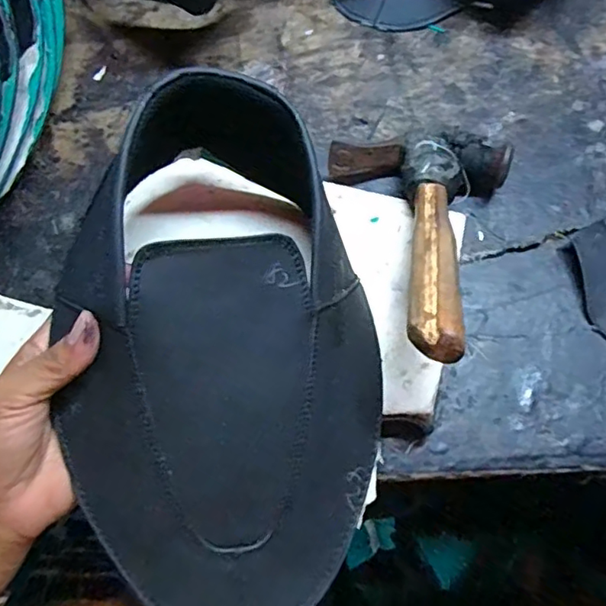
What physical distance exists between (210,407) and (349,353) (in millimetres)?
82

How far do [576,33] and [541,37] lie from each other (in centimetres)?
2.8

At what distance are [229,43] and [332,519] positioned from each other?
1.194ft

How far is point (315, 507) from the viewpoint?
0.993 ft

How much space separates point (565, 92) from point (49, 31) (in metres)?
0.390

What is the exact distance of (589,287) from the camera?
380 mm

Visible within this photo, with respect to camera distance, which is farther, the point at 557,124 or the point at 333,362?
the point at 557,124

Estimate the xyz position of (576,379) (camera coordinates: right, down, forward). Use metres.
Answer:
(0.162, 0.044, 0.365)

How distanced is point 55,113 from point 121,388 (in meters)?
0.269

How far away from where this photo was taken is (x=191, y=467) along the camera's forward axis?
11.24 inches

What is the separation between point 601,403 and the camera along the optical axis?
1.180 ft

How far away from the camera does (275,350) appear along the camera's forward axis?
287 millimetres

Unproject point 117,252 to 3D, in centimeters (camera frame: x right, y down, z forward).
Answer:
(-8.9, -2.5, 26.6)

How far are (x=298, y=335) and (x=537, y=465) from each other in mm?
163

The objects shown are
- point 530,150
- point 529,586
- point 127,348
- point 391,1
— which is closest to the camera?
point 127,348

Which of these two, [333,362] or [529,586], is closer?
[333,362]

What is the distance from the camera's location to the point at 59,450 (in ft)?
0.949

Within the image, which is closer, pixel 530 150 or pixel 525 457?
pixel 525 457

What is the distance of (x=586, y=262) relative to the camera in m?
0.383

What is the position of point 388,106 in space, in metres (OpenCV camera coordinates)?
(0.065, -0.152, 0.432)

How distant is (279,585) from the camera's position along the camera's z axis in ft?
0.984

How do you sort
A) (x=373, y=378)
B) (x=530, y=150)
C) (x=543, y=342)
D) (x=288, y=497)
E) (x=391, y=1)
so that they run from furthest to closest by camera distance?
(x=391, y=1) > (x=530, y=150) > (x=543, y=342) > (x=373, y=378) > (x=288, y=497)

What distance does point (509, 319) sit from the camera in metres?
0.376
